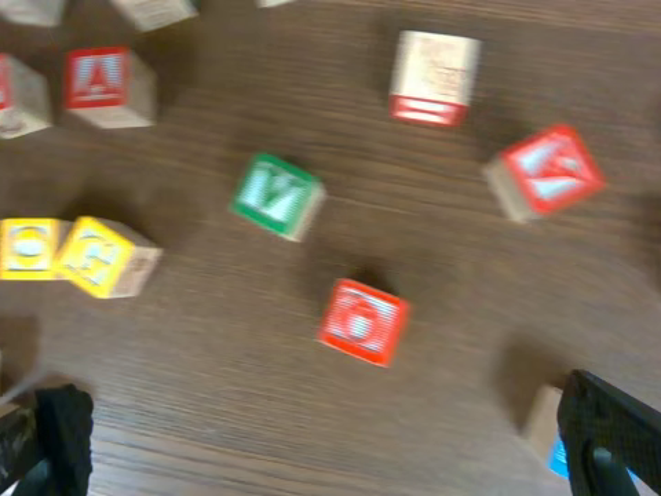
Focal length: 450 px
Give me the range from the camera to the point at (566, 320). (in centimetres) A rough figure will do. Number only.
22
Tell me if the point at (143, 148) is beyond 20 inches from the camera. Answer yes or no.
No
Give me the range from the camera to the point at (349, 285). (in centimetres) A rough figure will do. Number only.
20
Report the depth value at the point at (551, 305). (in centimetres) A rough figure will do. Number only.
22
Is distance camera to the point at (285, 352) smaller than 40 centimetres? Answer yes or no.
Yes
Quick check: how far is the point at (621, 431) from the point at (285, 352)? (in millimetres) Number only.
174
